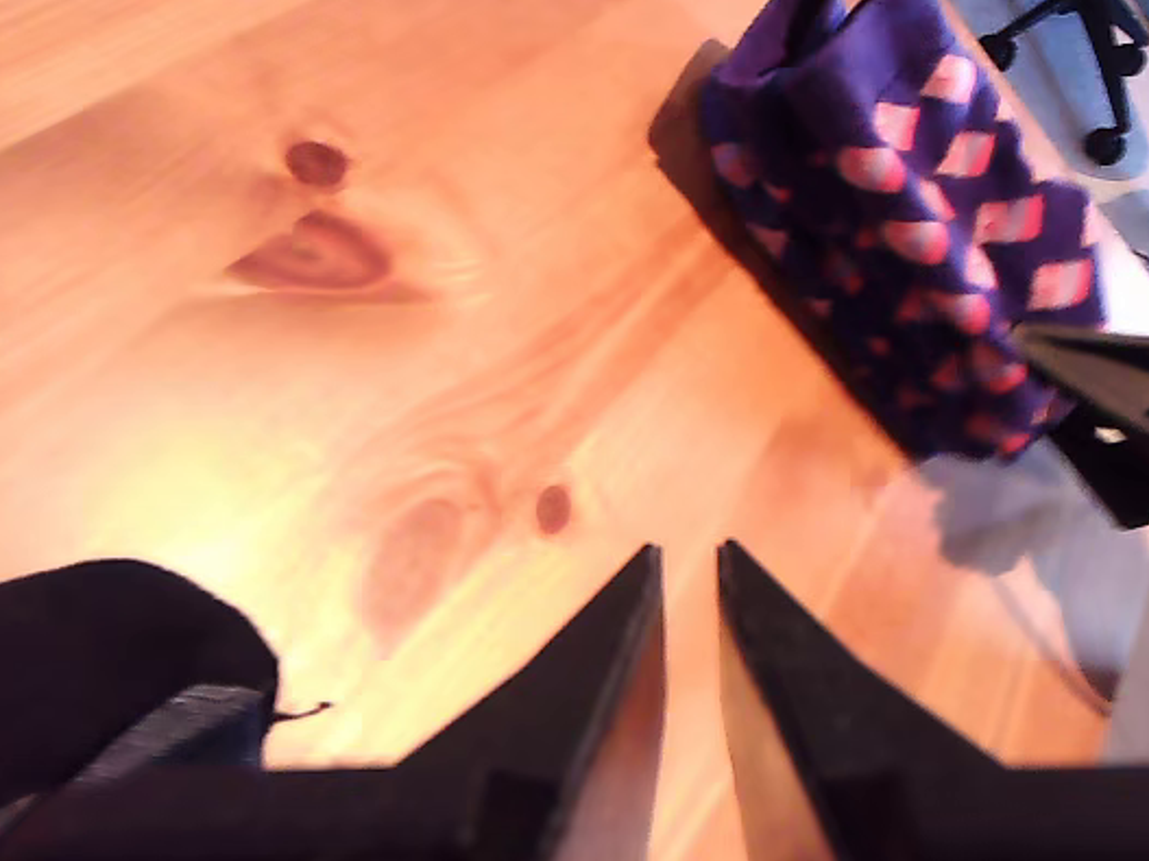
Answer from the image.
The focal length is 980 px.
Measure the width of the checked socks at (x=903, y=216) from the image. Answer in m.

approx. 0.090 m

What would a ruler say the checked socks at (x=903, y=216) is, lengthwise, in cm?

approx. 17.3 cm

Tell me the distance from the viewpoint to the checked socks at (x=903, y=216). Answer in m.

approx. 0.298 m

